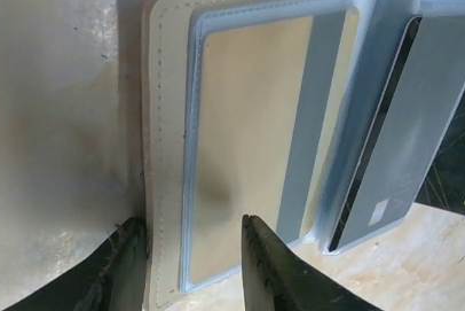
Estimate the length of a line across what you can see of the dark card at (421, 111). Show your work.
Physical span ≈ 9.0 cm
Endpoints: (375, 236), (457, 15)
Span in the image = √((457 − 375)² + (236 − 15)²) = 236 px
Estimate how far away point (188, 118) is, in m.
0.132
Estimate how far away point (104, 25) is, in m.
0.114
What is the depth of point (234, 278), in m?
0.192
